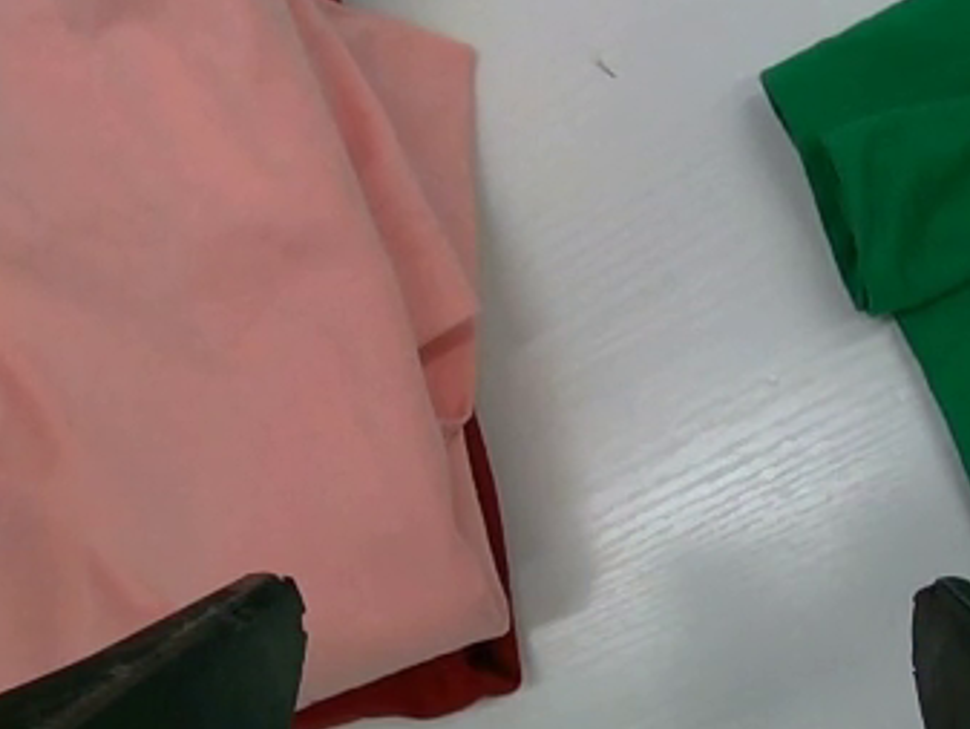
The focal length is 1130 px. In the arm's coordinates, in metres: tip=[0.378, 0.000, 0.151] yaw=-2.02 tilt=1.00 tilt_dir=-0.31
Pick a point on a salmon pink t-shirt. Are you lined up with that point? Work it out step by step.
Salmon pink t-shirt: at (35, 257)
Where the gripper would land if it went straight down: (742, 588)
Error right in the image ≈ -0.158 m
Error up in the image ≈ 0.079 m
Image right, in the arm's axes = (cos(yaw), sin(yaw)) = (cos(-2.02), sin(-2.02)) = (-0.434, -0.901)
Image up, in the arm's axes = (-sin(yaw), cos(yaw)) = (0.901, -0.434)
Move = error right · image right + error up · image up = -0.158 · (-0.434, -0.901) + 0.079 · (0.901, -0.434) = (0.140, 0.108) m
New position = tip + move = (0.378, 0.000) + (0.140, 0.108) = (0.518, 0.108) m
Length of the move = √(0.140² + 0.108²) = 0.177 m
Lined up (within 0.02 m)? 0.177 ≥ 0.02, so no
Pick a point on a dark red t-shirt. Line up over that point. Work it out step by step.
Dark red t-shirt: at (407, 687)
Where the gripper would land if it went straight down: (742, 588)
Error right in the image ≈ -0.079 m
Error up in the image ≈ -0.023 m
Image right, in the arm's axes = (cos(yaw), sin(yaw)) = (cos(-2.02), sin(-2.02)) = (-0.434, -0.901)
Image up, in the arm's axes = (-sin(yaw), cos(yaw)) = (0.901, -0.434)
Move = error right · image right + error up · image up = -0.079 · (-0.434, -0.901) + (-0.023) · (0.901, -0.434) = (0.014, 0.081) m
New position = tip + move = (0.378, 0.000) + (0.014, 0.081) = (0.392, 0.081) m
Length of the move = √(0.014² + 0.081²) = 0.082 m
Lined up already (within 0.02 m)? 0.082 ≥ 0.02, so no
